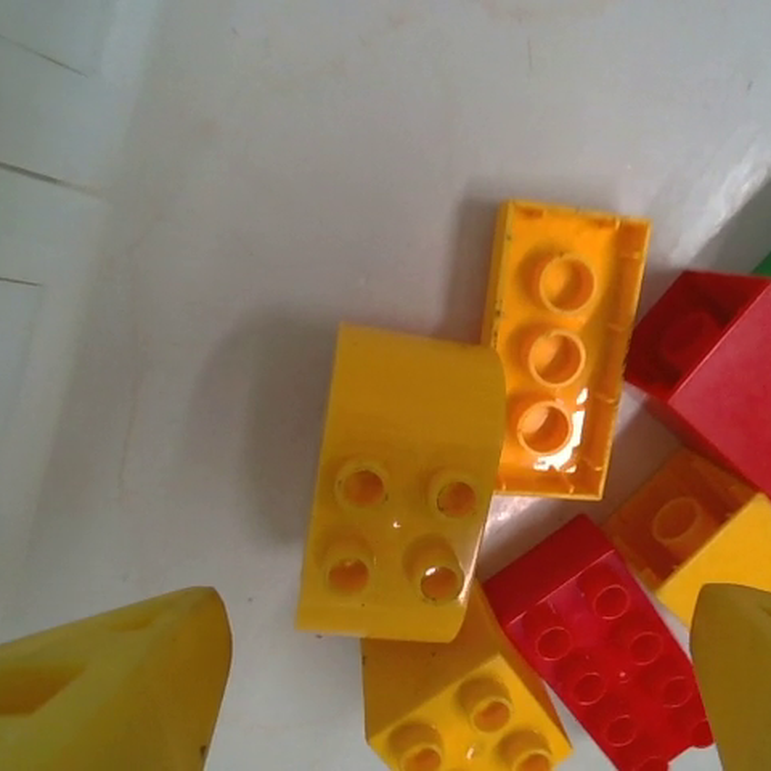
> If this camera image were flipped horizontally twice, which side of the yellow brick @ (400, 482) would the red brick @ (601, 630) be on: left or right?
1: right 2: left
1
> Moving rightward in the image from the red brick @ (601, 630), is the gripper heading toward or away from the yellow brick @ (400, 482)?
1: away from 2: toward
1
